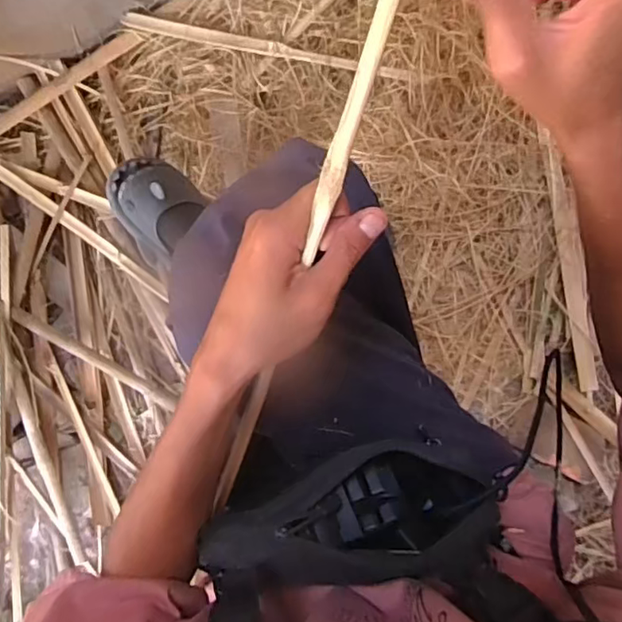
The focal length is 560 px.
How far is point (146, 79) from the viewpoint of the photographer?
3.326 ft

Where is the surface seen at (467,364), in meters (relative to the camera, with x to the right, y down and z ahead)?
(0.263, 0.090, 0.943)

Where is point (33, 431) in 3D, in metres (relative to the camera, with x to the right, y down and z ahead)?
(-0.467, 0.203, 0.943)

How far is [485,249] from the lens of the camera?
0.923 m

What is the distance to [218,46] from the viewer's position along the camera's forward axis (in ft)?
3.252

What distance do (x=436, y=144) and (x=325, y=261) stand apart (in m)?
0.672

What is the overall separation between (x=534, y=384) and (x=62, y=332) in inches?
32.14

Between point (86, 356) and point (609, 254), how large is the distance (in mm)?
864

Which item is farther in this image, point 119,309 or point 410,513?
point 119,309

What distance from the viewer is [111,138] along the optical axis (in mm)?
1022

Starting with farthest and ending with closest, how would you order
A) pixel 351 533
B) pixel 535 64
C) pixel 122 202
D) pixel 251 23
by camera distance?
pixel 251 23 > pixel 122 202 > pixel 351 533 > pixel 535 64

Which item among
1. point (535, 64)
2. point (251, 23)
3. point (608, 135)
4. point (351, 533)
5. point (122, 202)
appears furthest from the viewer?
point (251, 23)

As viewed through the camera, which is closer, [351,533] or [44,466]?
[351,533]

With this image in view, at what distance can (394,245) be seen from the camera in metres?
0.954

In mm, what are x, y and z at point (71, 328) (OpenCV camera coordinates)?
(-429, 31, 1007)

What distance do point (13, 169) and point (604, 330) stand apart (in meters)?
0.982

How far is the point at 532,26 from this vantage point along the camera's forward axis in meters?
0.260

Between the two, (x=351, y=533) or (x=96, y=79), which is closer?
(x=351, y=533)

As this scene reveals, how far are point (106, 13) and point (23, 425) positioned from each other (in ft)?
2.355

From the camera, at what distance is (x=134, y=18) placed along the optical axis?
0.993 metres

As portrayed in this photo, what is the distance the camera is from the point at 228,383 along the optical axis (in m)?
0.352

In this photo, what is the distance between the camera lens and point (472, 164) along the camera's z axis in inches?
35.99

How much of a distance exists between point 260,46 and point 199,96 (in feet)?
0.453
